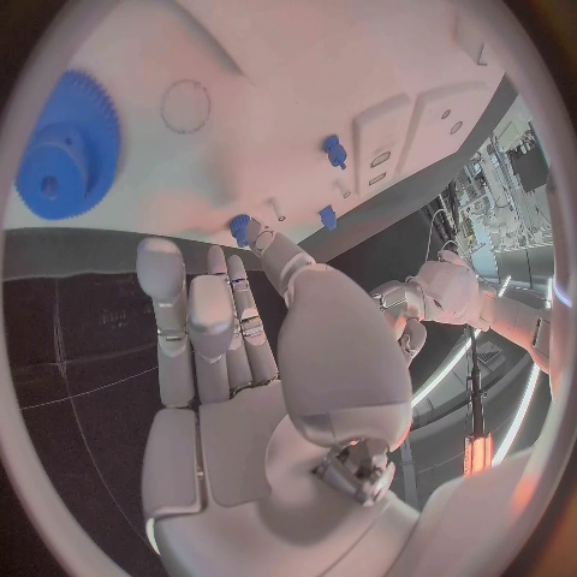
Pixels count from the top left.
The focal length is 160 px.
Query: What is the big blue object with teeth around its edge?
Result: a gear
Query: Estimate depth: the small blue peg at pixel (241, 227). Report lengths in m.
Result: 0.143
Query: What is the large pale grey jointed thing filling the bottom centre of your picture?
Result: It is a robot hand with jointed fingers.
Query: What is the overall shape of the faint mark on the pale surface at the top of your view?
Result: a circle
